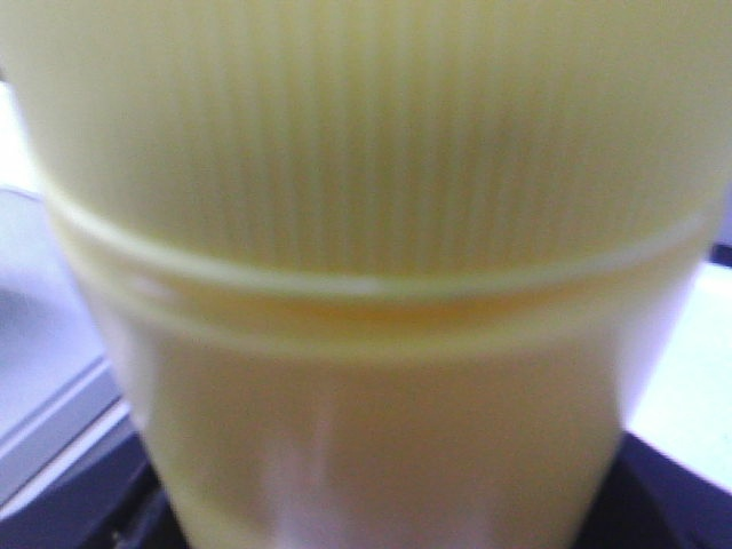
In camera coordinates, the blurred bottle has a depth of 12.4 centimeters.
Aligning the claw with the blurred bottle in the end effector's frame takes 0.2 centimeters to the left and 2.4 centimeters up.
